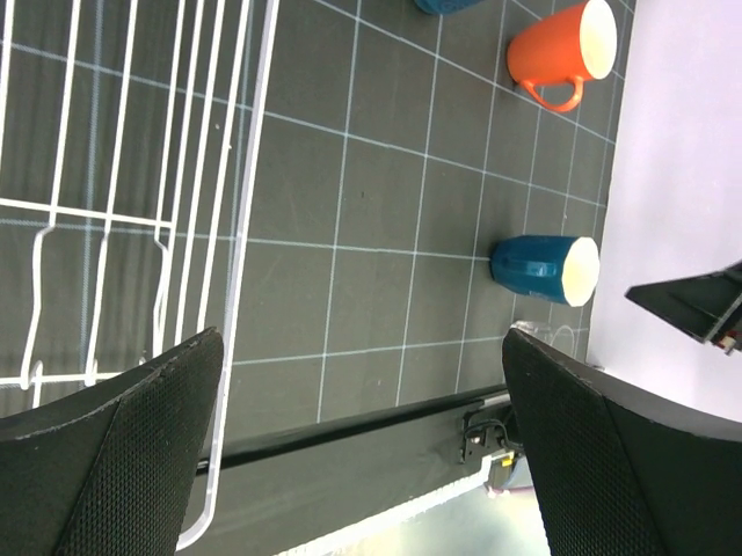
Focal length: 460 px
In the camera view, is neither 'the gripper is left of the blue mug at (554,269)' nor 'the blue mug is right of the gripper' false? Yes.
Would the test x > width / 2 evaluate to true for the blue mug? Yes.
